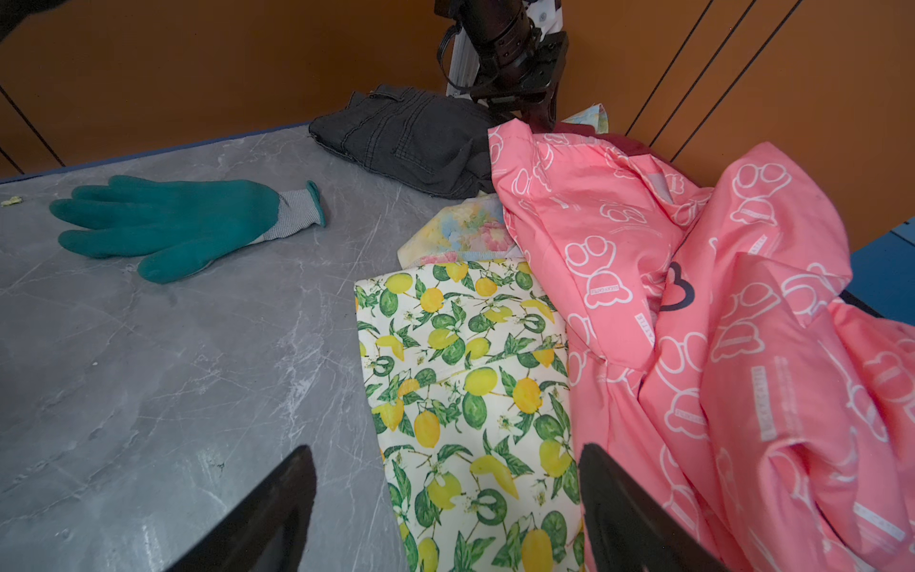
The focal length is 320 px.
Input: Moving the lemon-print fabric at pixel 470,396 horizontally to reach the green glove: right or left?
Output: left
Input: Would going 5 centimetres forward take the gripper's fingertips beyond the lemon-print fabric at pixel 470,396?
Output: no
